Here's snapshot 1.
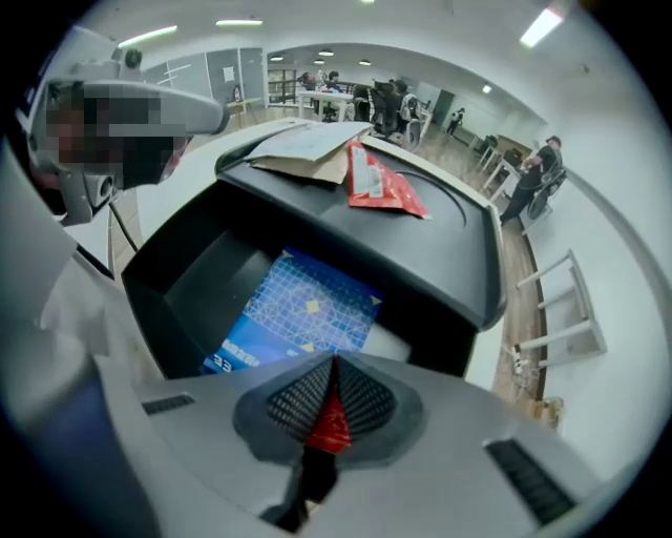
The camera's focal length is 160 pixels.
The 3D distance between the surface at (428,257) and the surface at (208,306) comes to 18 cm.
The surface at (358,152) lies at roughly 10 cm from the camera.
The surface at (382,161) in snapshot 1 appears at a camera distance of 14 cm.
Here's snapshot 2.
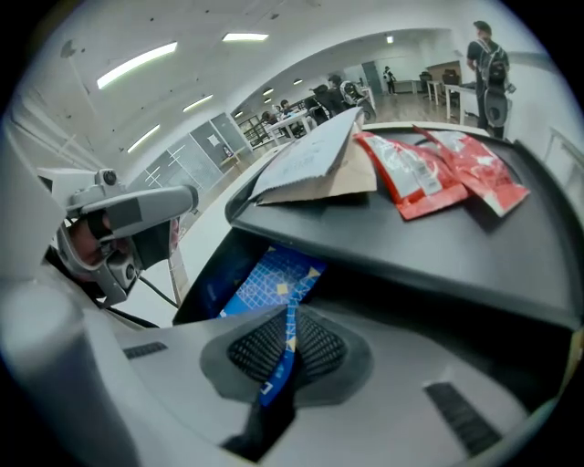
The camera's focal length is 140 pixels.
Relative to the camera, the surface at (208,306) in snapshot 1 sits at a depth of 12 cm.
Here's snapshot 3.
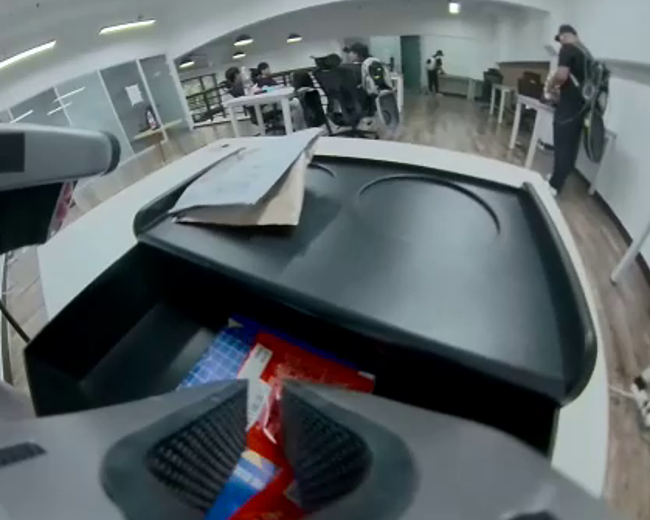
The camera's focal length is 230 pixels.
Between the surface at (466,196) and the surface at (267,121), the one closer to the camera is the surface at (466,196).
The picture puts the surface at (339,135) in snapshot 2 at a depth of 7 cm.
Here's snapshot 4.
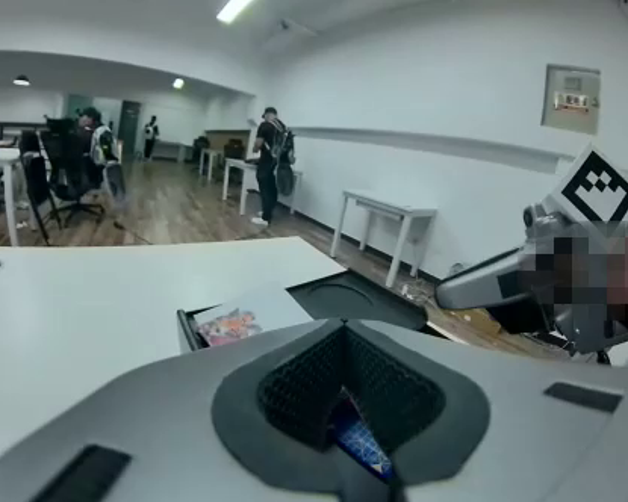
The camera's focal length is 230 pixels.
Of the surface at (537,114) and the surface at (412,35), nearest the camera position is the surface at (537,114).
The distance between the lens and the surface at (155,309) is 30 cm.
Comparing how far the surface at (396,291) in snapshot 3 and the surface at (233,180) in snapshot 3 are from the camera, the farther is the surface at (233,180) in snapshot 3.
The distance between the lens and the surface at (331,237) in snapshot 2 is 6 cm.
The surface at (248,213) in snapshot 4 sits 335 cm from the camera.
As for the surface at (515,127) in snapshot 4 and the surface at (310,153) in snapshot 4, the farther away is the surface at (310,153) in snapshot 4.
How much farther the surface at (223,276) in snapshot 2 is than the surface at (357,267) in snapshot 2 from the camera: 7 cm.
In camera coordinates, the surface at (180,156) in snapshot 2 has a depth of 348 cm.
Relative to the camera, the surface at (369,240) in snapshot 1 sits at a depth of 9 cm.
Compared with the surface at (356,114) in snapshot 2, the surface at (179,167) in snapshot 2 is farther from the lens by 349 cm.
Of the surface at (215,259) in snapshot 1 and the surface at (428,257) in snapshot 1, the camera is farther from the surface at (215,259) in snapshot 1.
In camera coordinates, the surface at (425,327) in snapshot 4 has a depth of 26 cm.
